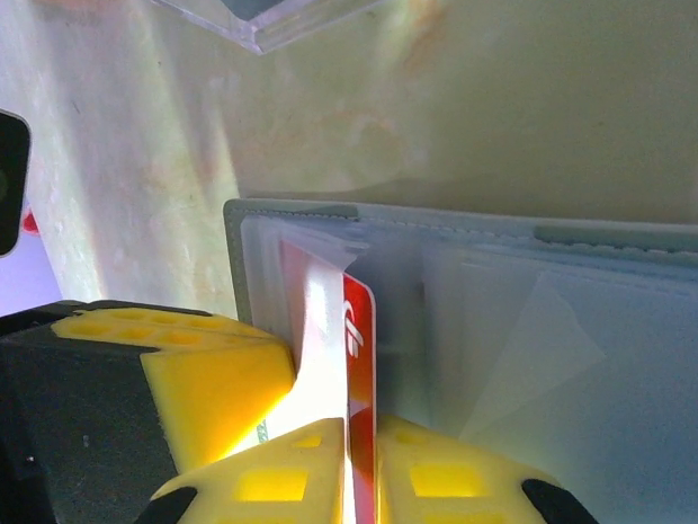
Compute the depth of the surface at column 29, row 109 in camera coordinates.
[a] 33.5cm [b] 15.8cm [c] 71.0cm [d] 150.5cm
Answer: [a]
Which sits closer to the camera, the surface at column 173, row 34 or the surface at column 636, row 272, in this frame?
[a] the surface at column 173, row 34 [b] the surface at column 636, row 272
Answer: [b]
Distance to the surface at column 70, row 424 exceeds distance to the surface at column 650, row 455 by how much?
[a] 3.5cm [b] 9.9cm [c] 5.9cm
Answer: [a]
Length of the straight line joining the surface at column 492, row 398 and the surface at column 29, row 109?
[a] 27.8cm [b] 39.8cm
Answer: [b]
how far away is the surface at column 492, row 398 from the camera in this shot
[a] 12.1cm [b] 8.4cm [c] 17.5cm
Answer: [b]
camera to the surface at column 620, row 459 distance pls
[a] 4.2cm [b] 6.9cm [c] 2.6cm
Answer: [b]
